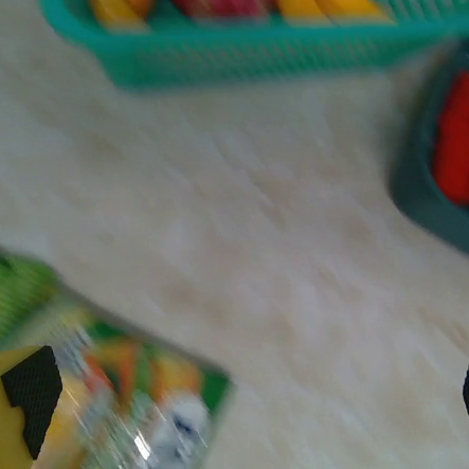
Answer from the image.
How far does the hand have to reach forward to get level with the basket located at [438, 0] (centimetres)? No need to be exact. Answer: 36 cm
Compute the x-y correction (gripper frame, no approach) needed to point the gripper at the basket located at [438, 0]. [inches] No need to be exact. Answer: 6 in to the right; 3 in up
